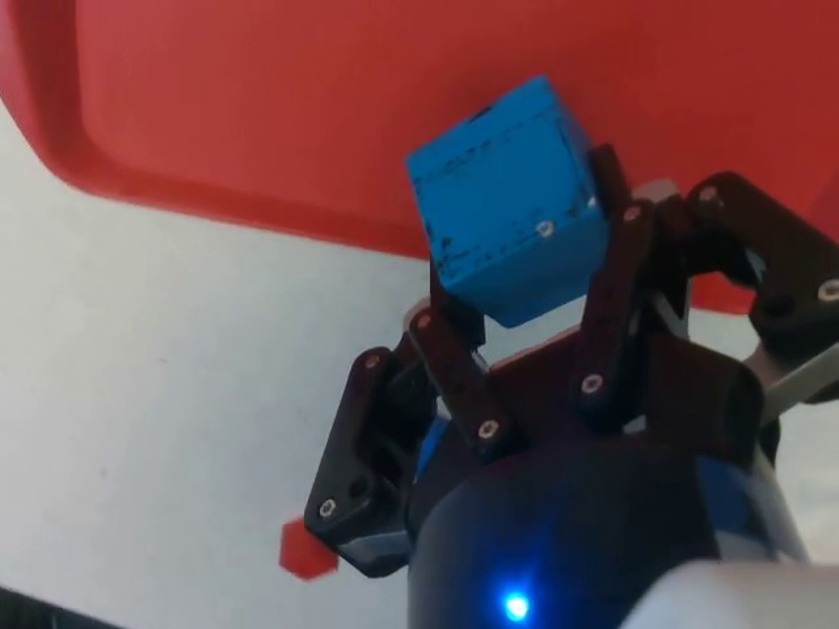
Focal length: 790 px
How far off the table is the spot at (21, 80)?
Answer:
26 mm
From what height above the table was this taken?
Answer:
307 mm
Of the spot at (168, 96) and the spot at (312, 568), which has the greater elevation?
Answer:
The spot at (312, 568)
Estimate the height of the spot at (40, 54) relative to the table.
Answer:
18 mm
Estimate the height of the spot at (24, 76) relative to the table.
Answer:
25 mm
